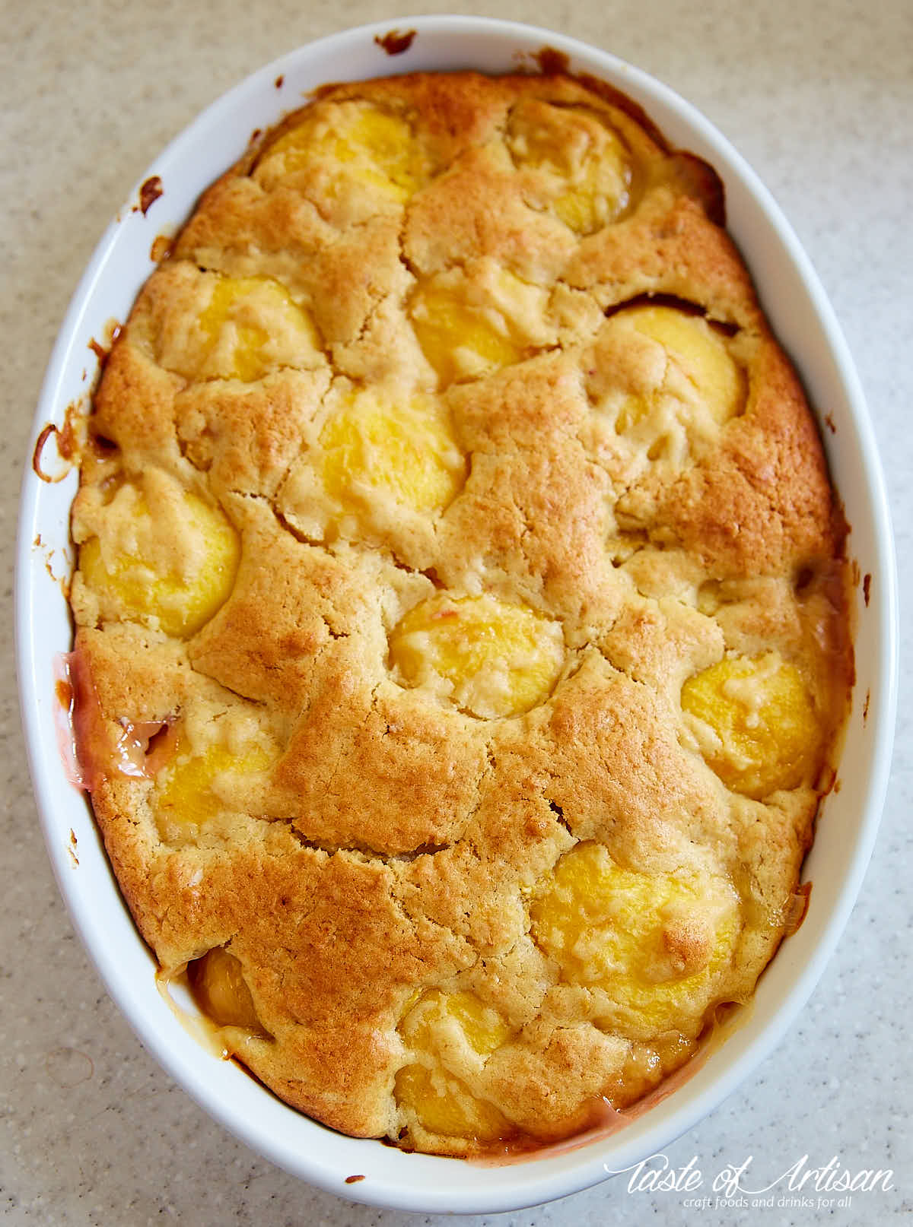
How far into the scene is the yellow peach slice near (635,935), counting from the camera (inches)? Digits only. 17.5
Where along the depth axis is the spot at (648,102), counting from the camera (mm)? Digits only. 496
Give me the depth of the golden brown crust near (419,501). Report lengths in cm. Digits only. 47.7
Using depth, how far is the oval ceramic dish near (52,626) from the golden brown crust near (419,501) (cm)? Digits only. 11.1
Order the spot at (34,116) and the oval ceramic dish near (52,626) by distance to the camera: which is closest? oval ceramic dish near (52,626)
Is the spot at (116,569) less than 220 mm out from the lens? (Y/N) N
